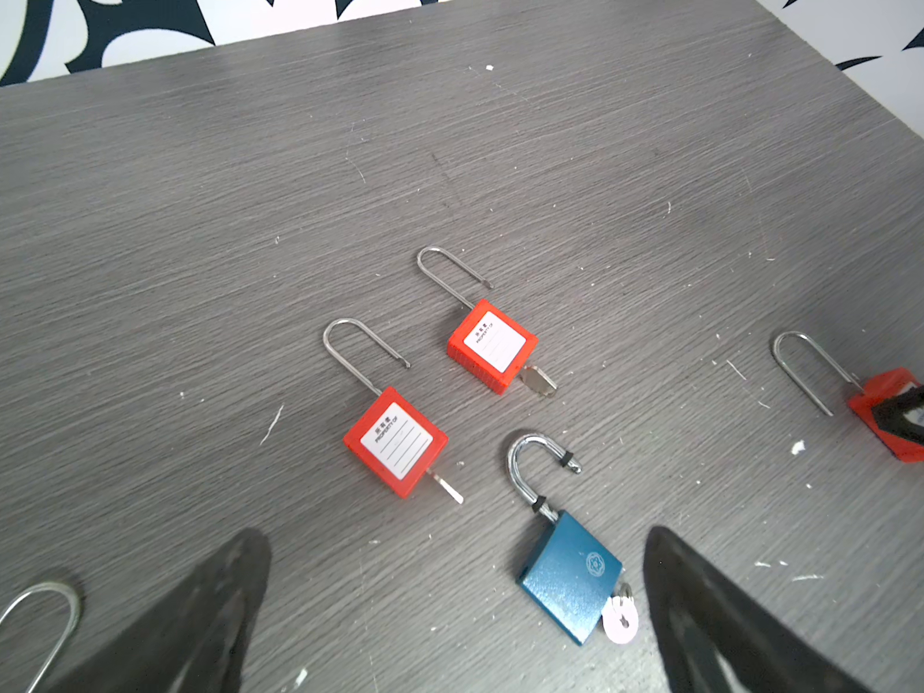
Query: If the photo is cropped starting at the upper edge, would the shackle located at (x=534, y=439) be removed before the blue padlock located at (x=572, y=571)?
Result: yes
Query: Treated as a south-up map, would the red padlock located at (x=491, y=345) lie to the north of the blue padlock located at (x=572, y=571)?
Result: no
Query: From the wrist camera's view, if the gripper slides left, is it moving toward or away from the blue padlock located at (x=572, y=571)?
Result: away from
